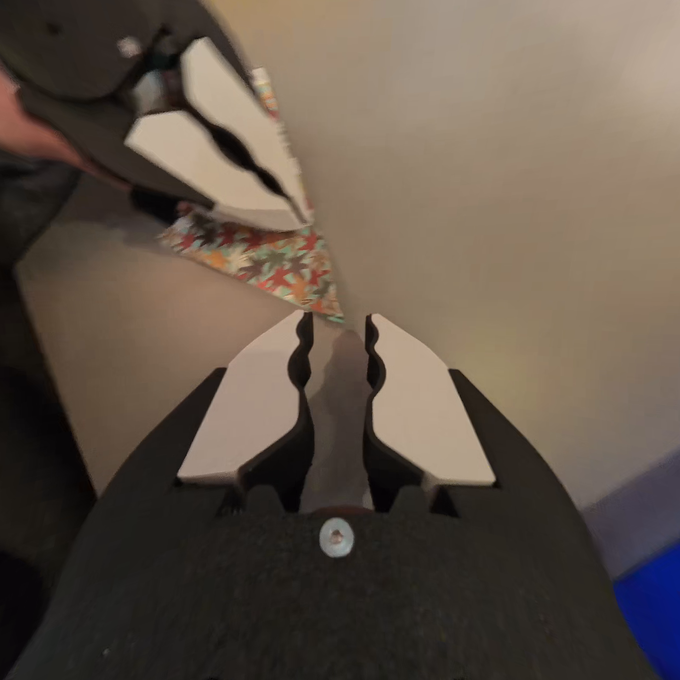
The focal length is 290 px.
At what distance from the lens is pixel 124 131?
0.397 feet

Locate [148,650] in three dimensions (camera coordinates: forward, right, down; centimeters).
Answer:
(3.8, -2.5, 4.1)

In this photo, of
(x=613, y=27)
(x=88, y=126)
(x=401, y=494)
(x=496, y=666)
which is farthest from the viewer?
(x=613, y=27)

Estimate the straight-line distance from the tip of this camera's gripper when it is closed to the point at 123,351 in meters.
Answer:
0.153

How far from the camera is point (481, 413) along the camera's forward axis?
0.078m

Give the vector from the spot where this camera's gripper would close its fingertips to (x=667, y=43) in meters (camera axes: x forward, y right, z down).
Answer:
(0.038, 0.208, -0.178)

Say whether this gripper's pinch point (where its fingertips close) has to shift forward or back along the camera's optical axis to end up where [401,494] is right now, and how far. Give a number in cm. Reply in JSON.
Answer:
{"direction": "back", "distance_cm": 8.4}

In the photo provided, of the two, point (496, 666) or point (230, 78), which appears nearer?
point (496, 666)

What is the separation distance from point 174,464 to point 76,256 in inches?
9.08

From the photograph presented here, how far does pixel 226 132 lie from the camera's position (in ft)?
0.481

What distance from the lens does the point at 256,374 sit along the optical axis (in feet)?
0.292

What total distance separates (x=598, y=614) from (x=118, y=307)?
255 millimetres

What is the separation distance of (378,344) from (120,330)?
0.610ft

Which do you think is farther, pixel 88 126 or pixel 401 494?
pixel 88 126

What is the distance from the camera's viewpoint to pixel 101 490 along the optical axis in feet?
0.575

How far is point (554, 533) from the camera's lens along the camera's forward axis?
5.4 centimetres

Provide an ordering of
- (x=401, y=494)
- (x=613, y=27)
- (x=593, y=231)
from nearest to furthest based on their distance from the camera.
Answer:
1. (x=401, y=494)
2. (x=593, y=231)
3. (x=613, y=27)

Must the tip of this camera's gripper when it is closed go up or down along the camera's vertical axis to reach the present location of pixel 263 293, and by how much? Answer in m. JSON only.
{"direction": "up", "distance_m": 0.019}

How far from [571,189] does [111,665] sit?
0.836ft

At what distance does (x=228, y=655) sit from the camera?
1.48 inches

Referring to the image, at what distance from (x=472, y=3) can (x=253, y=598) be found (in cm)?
34.2

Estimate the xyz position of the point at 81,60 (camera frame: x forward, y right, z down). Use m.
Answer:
(0.109, -0.099, -0.107)

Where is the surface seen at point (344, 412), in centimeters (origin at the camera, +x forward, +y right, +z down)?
(16.7, 0.3, 4.2)

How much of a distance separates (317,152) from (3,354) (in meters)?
0.254

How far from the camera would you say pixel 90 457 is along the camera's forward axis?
180mm

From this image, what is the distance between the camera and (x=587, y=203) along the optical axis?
17.0 cm
